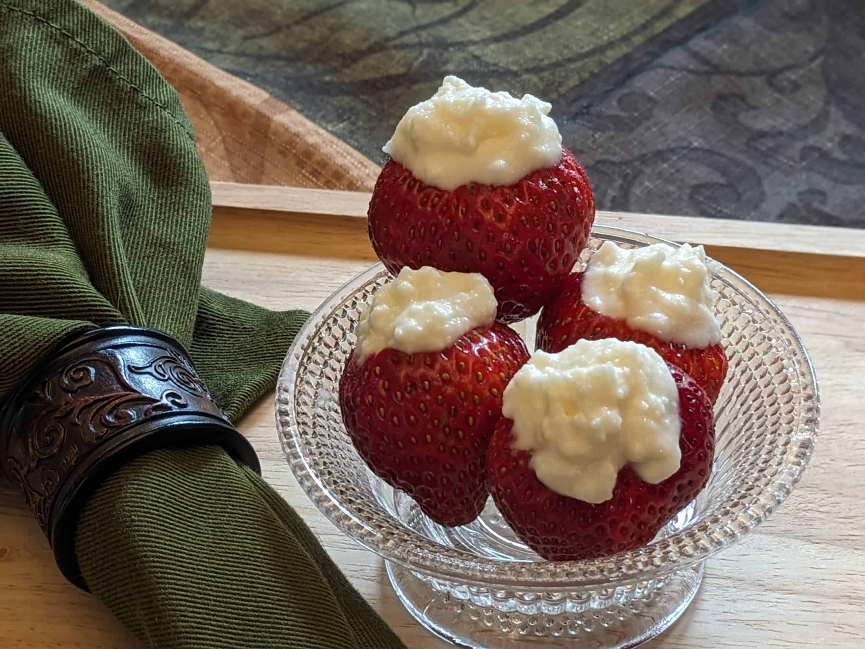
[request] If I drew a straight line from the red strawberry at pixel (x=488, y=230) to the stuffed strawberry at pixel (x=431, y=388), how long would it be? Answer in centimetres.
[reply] Around 3.6 cm.
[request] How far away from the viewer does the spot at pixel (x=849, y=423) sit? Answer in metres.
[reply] Around 0.369 m.
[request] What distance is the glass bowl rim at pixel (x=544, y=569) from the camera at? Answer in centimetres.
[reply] Around 28.3 cm.
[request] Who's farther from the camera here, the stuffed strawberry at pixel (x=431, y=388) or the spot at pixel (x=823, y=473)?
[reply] The spot at pixel (x=823, y=473).
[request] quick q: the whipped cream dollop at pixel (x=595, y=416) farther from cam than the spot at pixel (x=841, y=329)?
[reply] No.
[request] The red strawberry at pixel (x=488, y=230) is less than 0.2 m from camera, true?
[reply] No.
